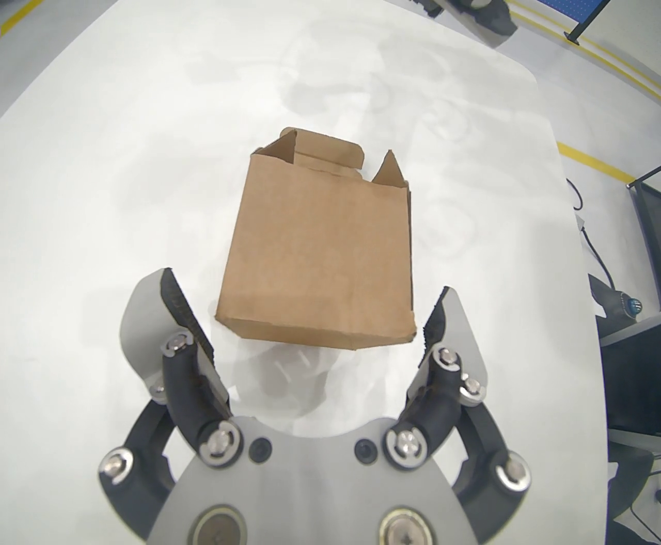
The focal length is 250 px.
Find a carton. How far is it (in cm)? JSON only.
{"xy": [321, 258], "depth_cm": 10.3}
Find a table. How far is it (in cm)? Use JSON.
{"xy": [104, 155], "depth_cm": 18.8}
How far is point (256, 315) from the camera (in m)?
0.092
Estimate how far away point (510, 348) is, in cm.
20.1
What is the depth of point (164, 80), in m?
0.223
